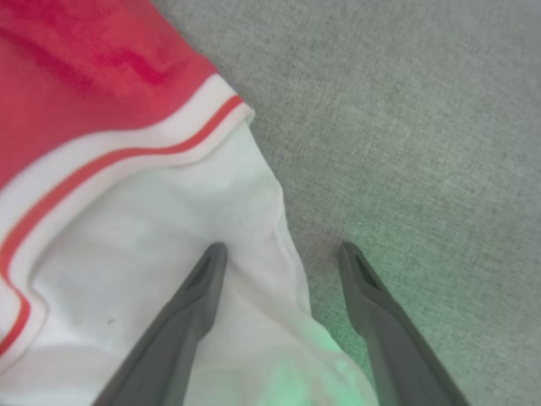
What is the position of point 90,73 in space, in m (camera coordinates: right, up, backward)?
(-0.064, 0.046, -0.098)

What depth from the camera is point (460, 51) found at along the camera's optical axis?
111 mm

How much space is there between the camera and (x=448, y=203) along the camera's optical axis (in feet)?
0.363

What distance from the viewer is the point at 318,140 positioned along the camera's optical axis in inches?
4.21

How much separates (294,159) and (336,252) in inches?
1.56

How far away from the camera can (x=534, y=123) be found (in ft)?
0.375

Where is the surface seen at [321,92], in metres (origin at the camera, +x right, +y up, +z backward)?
(0.020, 0.043, -0.107)

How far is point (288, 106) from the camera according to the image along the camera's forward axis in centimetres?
10.6

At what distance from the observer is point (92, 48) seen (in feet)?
0.319

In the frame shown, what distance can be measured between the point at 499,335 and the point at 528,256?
0.037 meters

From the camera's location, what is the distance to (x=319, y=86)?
10.7 cm

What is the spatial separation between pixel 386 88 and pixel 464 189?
52mm

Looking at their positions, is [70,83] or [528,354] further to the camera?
[528,354]

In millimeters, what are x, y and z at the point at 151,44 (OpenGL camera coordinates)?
(-43, 57, -100)

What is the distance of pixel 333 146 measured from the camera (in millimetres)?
107

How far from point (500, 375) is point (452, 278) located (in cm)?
5.3

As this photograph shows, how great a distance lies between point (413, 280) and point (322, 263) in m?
0.038

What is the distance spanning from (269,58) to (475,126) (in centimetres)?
8.9

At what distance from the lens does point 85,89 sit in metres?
0.098
